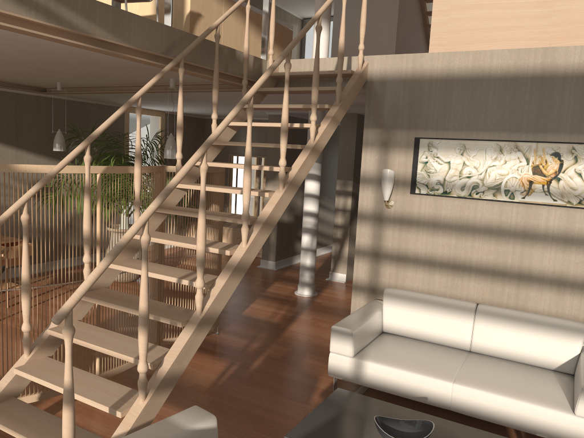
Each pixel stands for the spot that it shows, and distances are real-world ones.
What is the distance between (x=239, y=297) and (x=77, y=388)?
3.62m

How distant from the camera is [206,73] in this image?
4326 mm

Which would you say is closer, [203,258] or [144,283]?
[144,283]

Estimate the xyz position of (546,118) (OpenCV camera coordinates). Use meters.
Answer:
(1.94, -0.77, 3.87)

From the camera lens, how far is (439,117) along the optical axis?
4.26 m

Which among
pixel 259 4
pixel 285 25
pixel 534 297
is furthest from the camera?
pixel 259 4

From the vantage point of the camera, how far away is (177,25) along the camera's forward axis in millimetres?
5544

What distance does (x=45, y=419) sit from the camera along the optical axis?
8.76 feet

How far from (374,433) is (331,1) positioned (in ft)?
9.81

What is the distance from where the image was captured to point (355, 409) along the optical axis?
9.94 feet

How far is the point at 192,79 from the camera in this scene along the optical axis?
506cm

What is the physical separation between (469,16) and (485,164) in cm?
128

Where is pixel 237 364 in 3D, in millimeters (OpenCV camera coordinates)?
(-463, 1234, 4299)

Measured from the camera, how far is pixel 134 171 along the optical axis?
3.54 meters

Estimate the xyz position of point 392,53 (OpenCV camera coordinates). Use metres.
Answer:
(1.61, -2.63, 8.07)

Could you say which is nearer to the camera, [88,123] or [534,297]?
[534,297]

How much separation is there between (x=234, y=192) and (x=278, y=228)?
428 cm

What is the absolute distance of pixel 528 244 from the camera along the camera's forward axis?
13.1 ft

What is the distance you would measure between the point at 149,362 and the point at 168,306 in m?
0.46

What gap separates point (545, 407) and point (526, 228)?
4.82 ft

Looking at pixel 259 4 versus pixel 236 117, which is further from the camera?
pixel 259 4

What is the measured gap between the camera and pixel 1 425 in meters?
2.60

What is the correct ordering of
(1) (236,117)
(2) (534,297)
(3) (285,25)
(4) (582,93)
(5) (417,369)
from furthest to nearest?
(3) (285,25)
(1) (236,117)
(2) (534,297)
(4) (582,93)
(5) (417,369)
